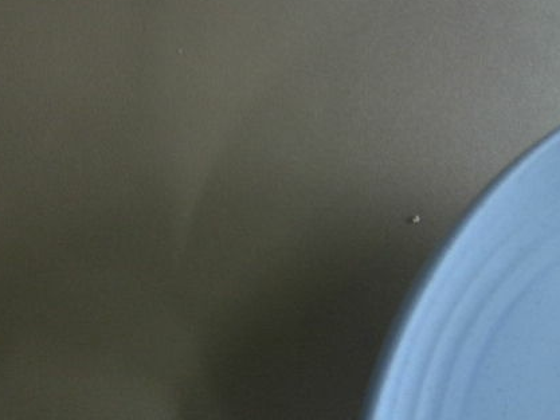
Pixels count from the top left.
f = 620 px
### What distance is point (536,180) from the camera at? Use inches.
approximately 6.3 in

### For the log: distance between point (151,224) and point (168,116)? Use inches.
approximately 1.3 in

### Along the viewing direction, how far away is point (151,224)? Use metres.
approximately 0.186 m

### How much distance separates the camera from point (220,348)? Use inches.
approximately 7.7 in

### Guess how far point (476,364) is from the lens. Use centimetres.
approximately 16.8 cm

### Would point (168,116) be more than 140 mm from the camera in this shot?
yes

